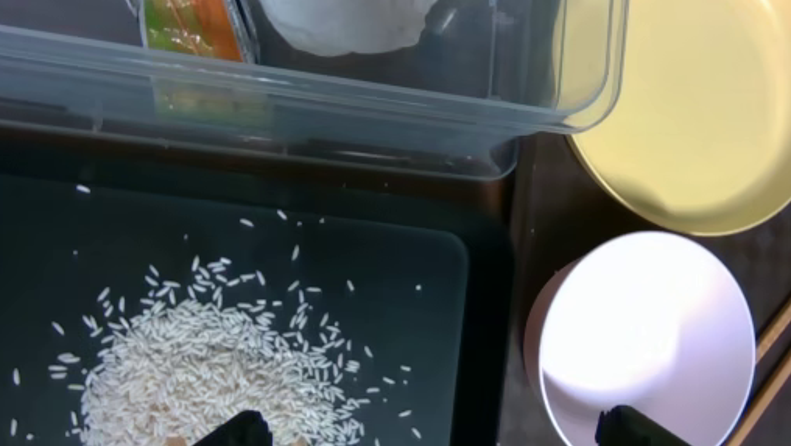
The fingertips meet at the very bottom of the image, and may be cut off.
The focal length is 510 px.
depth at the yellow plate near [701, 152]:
30.3 centimetres
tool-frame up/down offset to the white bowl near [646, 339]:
down by 9.7 centimetres
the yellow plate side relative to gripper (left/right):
right
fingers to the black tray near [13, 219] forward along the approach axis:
13.4 centimetres
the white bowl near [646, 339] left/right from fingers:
right by 12.4 centimetres
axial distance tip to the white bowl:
16.8 centimetres
